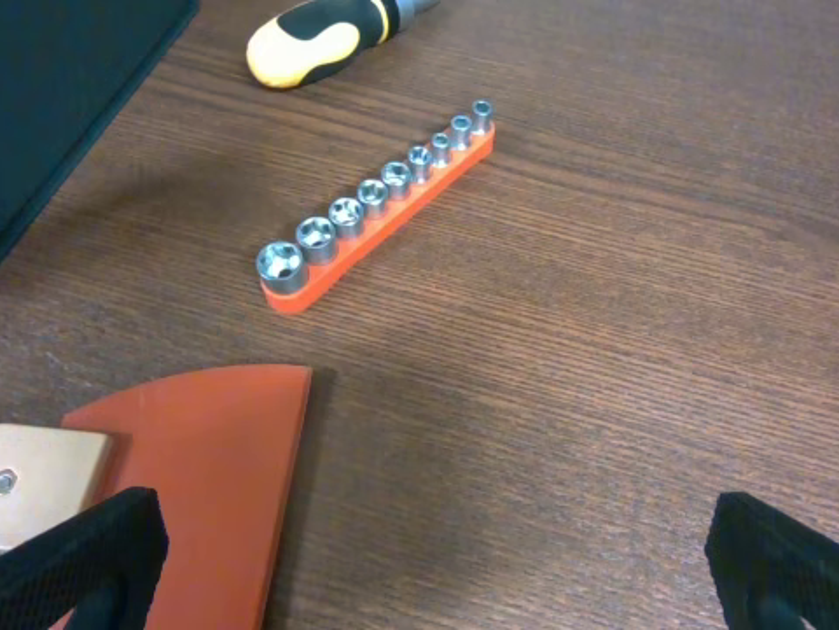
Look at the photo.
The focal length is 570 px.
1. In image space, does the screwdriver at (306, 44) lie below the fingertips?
No.
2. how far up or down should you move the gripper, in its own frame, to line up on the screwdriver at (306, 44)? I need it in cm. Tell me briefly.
Move the gripper 7.5 centimeters up.
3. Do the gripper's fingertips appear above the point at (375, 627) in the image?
Yes.
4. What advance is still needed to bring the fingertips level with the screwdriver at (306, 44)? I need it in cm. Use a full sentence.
To be level with the screwdriver at (306, 44), the gripper must still advance 19.0 centimeters.
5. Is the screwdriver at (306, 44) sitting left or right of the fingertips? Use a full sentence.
Aligning the TCP with the screwdriver at (306, 44) requires a shift to the left.
